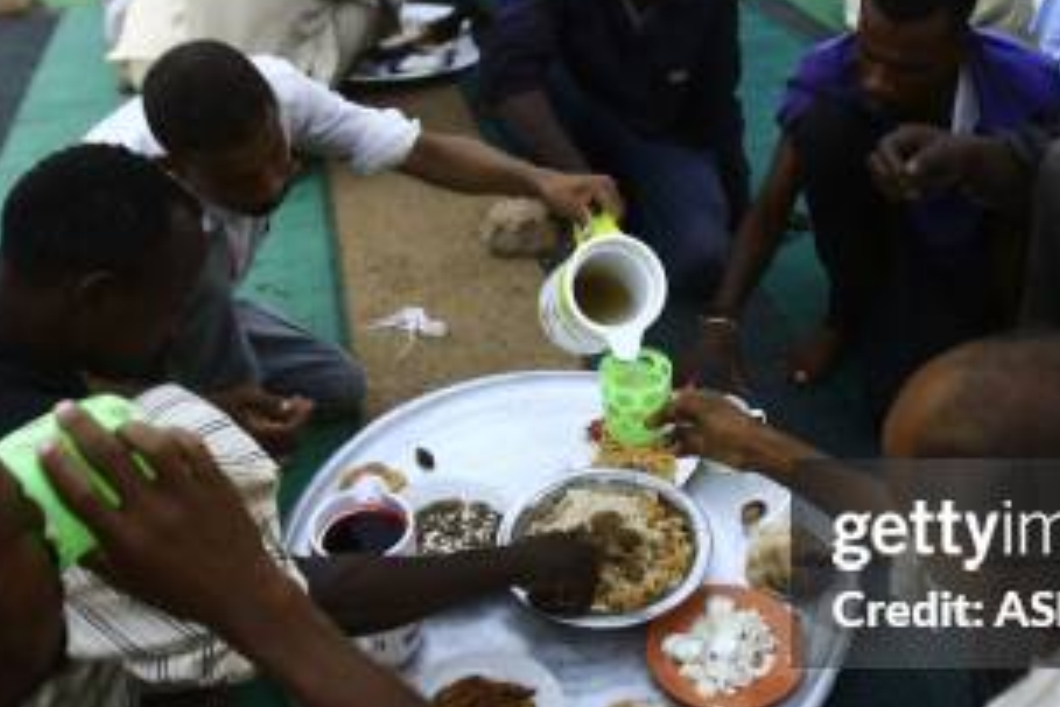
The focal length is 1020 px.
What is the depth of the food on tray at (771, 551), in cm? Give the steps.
Endpoints: (773, 520), (768, 590)
True size ~ 13.8 cm
Size in the image = sqrt((773 - 768)**2 + (590 - 520)**2) = 70 px
Depth = focal length * true size / size in the image = 1020 * 13.8 / 70 = 201.1 cm
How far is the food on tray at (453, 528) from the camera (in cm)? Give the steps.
Endpoints: (414, 526), (502, 518)
True size ~ 18.4 cm
Size in the image = sqrt((502 - 414)**2 + (526 - 518)**2) = 88 px
Depth = focal length * true size / size in the image = 1020 * 18.4 / 88 = 213.3 cm
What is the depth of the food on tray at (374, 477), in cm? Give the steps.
Endpoints: (340, 476), (408, 482)
True size ~ 14.9 cm
Size in the image = sqrt((408 - 340)**2 + (482 - 476)**2) = 68 px
Depth = focal length * true size / size in the image = 1020 * 14.9 / 68 = 223.5 cm
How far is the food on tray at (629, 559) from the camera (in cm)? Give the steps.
Endpoints: (513, 533), (697, 533)
True size ~ 36.8 cm
Size in the image = 697 - 513 = 184 px
Depth = focal length * true size / size in the image = 1020 * 36.8 / 184 = 204.0 cm
